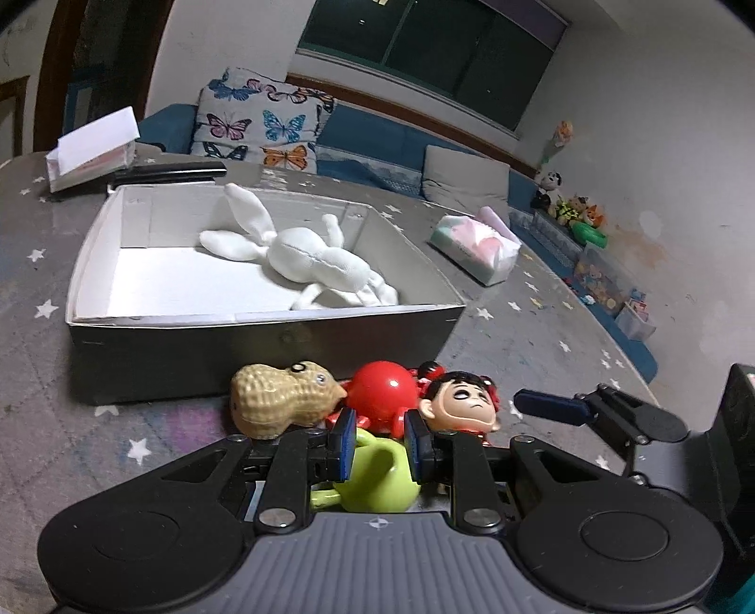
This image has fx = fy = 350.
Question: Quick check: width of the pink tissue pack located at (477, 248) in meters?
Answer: Approximately 0.13 metres

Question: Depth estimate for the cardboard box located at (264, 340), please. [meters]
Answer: Approximately 0.20 metres

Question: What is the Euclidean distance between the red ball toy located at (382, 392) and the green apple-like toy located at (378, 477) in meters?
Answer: Approximately 0.07 metres

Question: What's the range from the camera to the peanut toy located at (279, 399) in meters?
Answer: Approximately 0.19 metres

